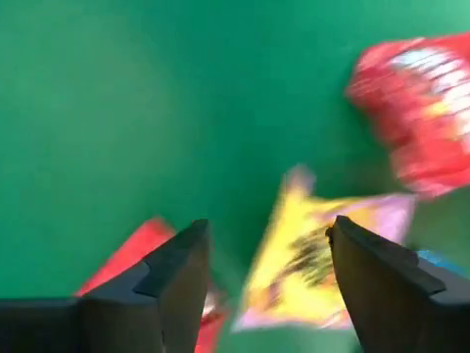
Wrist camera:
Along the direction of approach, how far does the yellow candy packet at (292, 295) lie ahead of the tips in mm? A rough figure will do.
About 16 millimeters.

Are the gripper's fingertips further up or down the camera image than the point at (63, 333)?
Up.

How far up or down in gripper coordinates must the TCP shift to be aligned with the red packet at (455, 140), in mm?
Up: 25 millimeters.

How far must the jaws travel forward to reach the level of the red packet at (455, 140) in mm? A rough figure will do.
About 26 millimeters.

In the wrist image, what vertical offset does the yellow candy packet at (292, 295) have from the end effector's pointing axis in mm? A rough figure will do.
Down: 42 millimeters.

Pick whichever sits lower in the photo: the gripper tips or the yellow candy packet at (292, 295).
The yellow candy packet at (292, 295).

